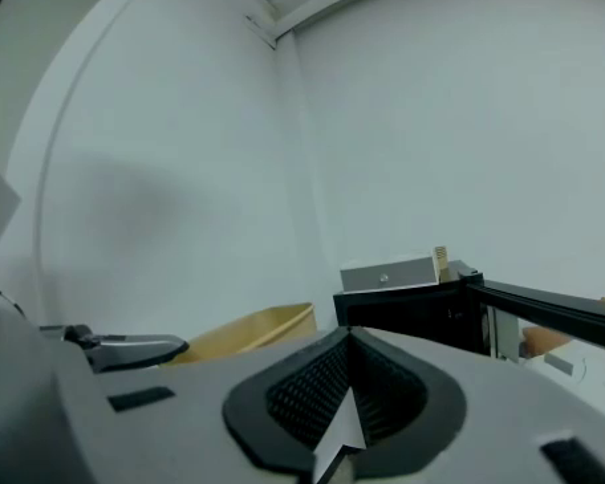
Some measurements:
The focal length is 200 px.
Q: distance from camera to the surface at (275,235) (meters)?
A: 0.875 m or so.
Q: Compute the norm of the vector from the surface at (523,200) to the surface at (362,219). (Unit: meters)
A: Looks like 0.652 m.
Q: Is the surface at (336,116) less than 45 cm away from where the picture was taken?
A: No
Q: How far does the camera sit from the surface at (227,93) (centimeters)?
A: 76.6 cm.
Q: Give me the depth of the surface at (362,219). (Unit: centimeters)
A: Roughly 80.9 cm from the viewpoint.
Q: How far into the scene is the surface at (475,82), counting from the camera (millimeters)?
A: Roughly 496 mm from the viewpoint.
